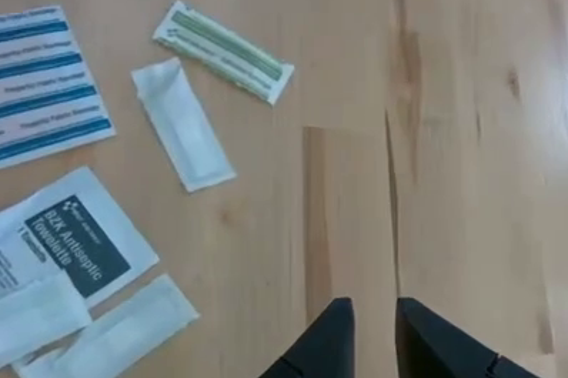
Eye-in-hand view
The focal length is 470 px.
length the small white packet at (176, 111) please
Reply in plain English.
End to end, the small white packet at (176, 111) spans about 5.9 cm.
